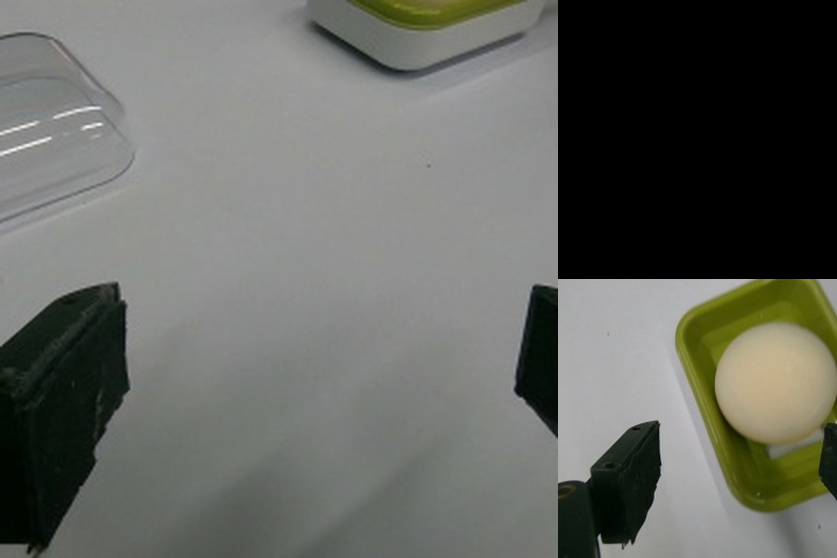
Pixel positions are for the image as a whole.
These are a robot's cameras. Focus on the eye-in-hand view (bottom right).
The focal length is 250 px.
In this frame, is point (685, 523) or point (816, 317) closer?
point (816, 317)

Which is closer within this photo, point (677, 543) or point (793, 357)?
point (793, 357)

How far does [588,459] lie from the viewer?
0.196 m

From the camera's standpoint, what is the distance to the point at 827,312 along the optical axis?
0.136 m

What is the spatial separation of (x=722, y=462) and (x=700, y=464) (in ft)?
0.126

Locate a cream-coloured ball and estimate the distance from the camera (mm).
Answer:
[778, 383], 126 mm

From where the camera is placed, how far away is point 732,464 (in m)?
0.139

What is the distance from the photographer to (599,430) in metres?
0.198

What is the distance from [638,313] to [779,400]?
14.3 centimetres

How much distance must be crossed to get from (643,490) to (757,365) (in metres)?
0.085

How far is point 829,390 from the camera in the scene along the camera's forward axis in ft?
0.399

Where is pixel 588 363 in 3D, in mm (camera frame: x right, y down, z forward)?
(-88, -45, 211)

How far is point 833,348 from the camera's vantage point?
0.139 meters

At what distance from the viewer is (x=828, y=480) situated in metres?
0.089

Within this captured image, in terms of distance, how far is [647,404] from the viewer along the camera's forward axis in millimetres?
192

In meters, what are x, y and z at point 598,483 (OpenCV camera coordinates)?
(-0.025, 0.017, 0.067)

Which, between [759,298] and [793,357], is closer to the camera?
[793,357]

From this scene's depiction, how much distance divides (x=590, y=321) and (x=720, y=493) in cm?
17.6
